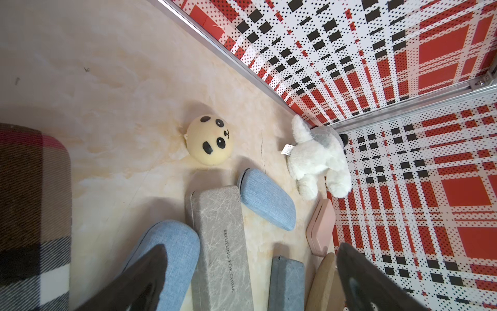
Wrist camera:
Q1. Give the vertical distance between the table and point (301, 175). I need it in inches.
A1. Its height is 1 in.

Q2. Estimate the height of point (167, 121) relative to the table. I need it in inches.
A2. It's 0 in up.

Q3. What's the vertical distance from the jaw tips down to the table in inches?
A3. The drop is 6 in.

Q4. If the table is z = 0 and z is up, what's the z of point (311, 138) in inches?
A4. It's 3 in up.

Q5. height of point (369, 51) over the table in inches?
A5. Its height is 9 in.

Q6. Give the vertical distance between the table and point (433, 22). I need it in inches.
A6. Its height is 13 in.

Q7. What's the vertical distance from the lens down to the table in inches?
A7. It's 8 in up.

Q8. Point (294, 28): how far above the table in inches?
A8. Its height is 4 in.

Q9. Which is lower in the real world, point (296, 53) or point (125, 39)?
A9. Point (125, 39) is lower.

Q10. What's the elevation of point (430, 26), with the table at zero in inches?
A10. Its height is 12 in.

